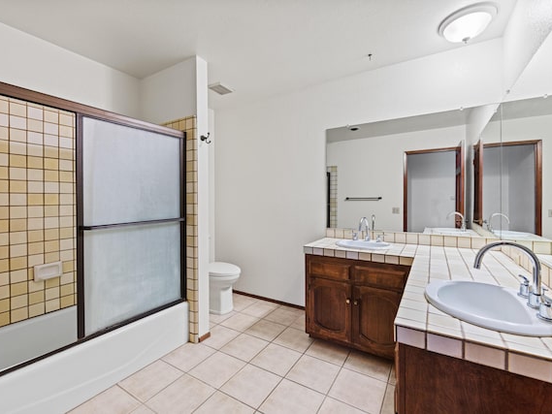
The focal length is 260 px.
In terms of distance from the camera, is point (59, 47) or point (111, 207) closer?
point (111, 207)

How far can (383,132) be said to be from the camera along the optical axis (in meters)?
2.42

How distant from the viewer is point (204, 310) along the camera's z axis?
2.29 meters

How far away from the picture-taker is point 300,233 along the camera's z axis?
2.88m

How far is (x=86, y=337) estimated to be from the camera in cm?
165

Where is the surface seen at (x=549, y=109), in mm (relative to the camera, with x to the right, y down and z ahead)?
(1367, -489, 1266)

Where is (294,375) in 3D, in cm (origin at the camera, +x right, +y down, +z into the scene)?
(13, 117, 181)

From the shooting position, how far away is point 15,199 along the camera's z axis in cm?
192

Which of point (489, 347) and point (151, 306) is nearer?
point (489, 347)

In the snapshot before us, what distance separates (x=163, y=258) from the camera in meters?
2.13

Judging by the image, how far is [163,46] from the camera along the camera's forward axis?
6.87 ft

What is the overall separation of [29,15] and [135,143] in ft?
3.36

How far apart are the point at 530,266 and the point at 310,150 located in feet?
6.43

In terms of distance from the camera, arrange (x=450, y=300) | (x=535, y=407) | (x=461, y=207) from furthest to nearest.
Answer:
(x=461, y=207) > (x=450, y=300) > (x=535, y=407)

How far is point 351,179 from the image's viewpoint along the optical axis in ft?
8.50

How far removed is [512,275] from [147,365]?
2.39 meters

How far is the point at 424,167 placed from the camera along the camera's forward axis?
2267mm

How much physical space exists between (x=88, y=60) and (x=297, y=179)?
217 cm

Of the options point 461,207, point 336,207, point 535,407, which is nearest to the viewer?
point 535,407

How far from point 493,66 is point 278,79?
5.79ft

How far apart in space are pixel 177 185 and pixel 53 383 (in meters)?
1.43

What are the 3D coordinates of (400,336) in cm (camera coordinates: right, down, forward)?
(40, 42, 83)
